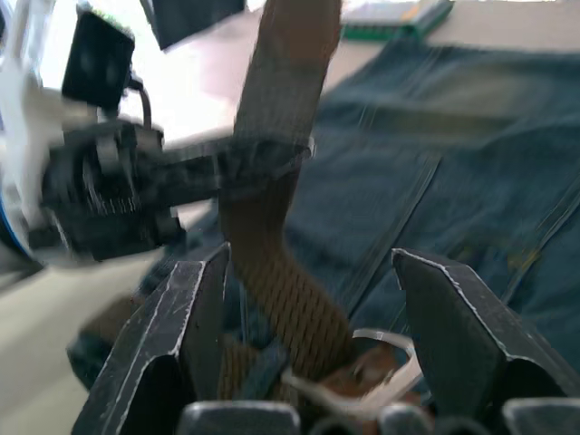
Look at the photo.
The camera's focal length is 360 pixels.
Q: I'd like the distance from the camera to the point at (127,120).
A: about 14.9 cm
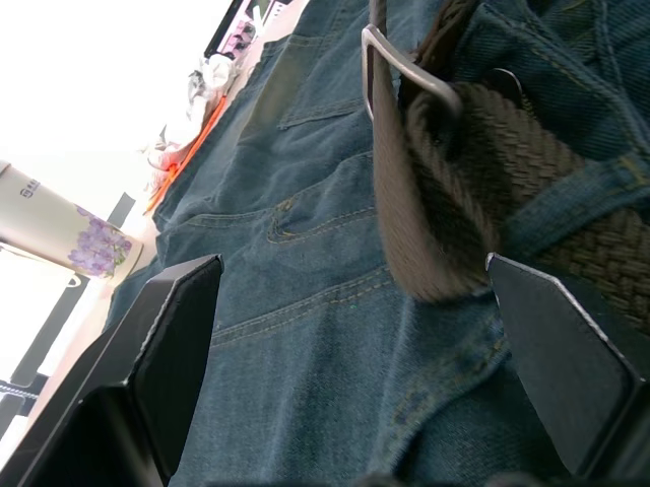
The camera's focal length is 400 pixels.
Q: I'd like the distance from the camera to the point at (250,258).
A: about 25.0 cm
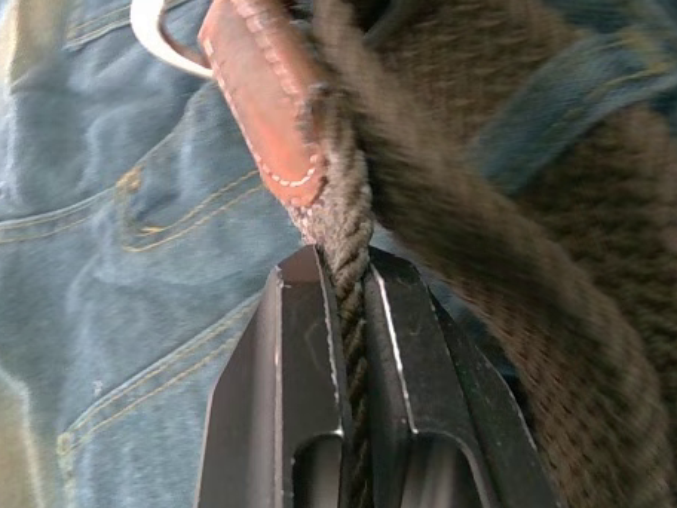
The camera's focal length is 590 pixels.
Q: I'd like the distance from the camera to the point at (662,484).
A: about 7.9 cm
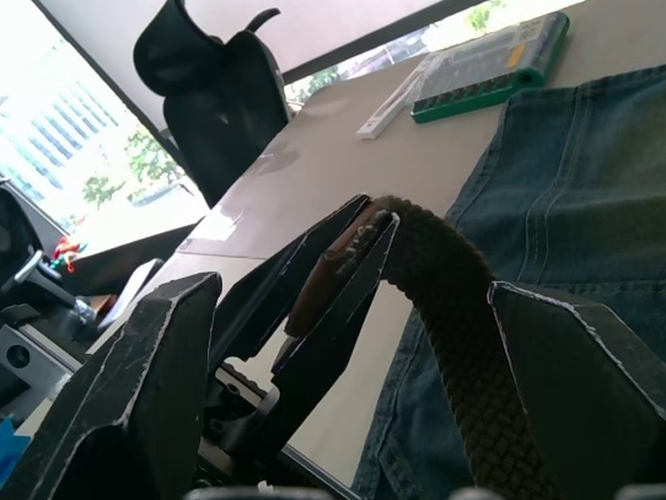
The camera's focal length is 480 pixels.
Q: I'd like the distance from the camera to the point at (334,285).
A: about 12.0 cm
